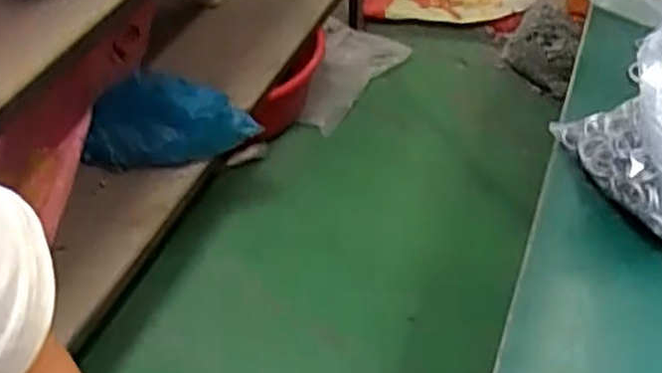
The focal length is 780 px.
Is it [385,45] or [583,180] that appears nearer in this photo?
[583,180]

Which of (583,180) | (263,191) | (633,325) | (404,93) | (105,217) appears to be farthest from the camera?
(404,93)

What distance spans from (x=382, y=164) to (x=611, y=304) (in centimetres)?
109.5

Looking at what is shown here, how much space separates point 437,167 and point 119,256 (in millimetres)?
658

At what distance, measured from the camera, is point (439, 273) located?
4.349 feet

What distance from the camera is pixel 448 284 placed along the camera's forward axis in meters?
1.30

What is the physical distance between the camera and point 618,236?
20.59 inches

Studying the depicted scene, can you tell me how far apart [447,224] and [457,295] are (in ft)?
0.54

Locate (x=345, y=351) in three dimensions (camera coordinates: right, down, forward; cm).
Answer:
(2.4, 27.0, 127.9)

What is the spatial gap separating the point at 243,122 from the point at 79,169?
10.91 inches

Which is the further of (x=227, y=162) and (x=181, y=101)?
(x=227, y=162)

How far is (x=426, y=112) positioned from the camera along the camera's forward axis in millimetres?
1652

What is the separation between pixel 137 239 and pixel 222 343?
9.83 inches

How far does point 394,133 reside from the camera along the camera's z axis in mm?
1617

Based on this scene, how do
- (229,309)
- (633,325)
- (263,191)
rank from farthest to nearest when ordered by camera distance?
(263,191) > (229,309) > (633,325)

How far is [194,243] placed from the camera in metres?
1.47

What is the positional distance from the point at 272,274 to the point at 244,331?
0.12m

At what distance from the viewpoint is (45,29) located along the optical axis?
0.92m

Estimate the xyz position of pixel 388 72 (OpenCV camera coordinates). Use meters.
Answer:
(0.125, -0.249, 1.715)

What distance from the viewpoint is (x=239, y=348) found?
1.32 meters

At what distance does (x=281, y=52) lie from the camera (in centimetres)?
152.8

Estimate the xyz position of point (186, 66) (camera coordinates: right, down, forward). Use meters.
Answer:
(-0.297, -0.247, 1.606)

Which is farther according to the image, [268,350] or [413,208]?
[413,208]
